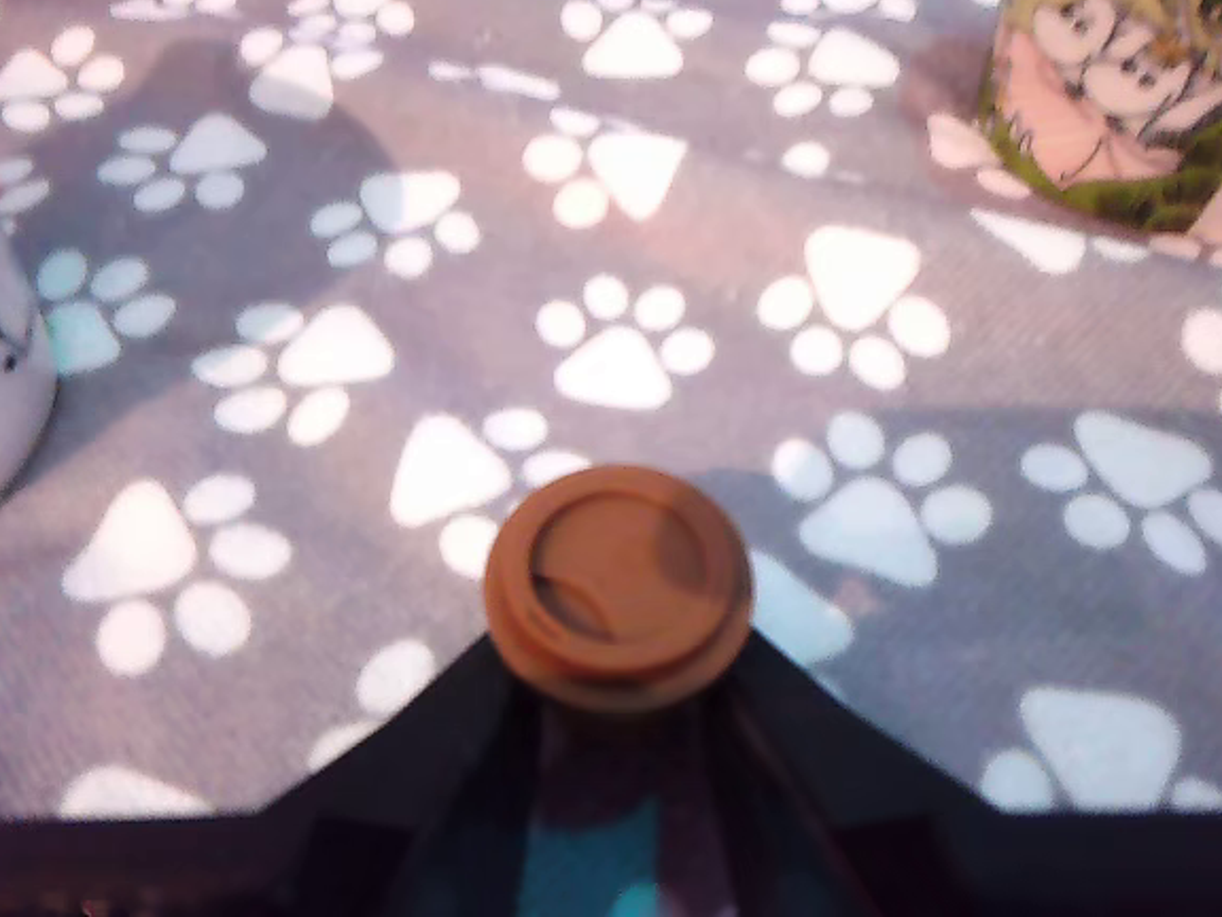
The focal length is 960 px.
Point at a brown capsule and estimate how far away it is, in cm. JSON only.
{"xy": [616, 582], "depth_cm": 10.4}
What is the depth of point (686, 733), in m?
0.126
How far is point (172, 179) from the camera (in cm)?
19.3
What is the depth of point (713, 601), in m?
0.101
